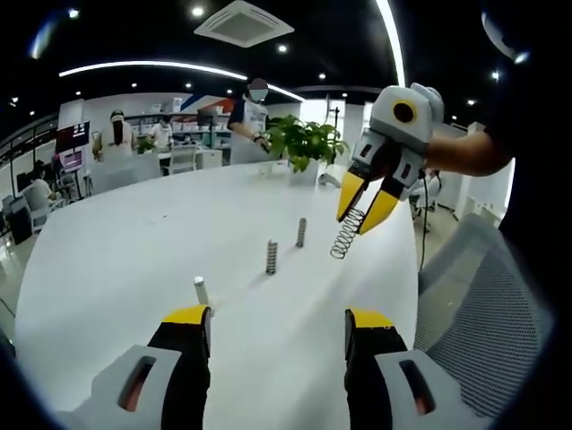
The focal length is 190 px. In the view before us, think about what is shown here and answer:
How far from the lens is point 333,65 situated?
126.42 inches

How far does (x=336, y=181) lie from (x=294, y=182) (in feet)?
0.714

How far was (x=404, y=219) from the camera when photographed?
1.865ft

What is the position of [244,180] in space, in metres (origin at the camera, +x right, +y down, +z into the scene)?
(-0.194, -0.160, 0.863)

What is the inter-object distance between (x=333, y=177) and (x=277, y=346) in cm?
87.6

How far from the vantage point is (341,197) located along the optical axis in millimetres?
164

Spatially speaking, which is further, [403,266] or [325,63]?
[325,63]

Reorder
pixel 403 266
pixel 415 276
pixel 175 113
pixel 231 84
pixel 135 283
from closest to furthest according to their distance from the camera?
pixel 135 283, pixel 415 276, pixel 403 266, pixel 175 113, pixel 231 84

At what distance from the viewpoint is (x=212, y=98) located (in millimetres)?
4285

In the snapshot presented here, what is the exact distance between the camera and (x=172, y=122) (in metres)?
3.681

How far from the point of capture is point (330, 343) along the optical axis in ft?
0.565

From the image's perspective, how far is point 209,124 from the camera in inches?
139.06

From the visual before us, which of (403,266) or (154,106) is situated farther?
(154,106)

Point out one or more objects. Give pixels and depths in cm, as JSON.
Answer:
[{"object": "held spring", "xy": [345, 234], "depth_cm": 16.6}, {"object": "bare pin", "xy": [201, 290], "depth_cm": 17.6}, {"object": "potted plant", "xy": [304, 142], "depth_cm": 84.2}]

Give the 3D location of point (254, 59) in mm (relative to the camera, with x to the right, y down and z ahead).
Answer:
(-703, -3548, 3207)

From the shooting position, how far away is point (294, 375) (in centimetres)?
13.4

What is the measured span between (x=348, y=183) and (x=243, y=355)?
0.200 metres

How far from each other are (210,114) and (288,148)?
3.577 metres
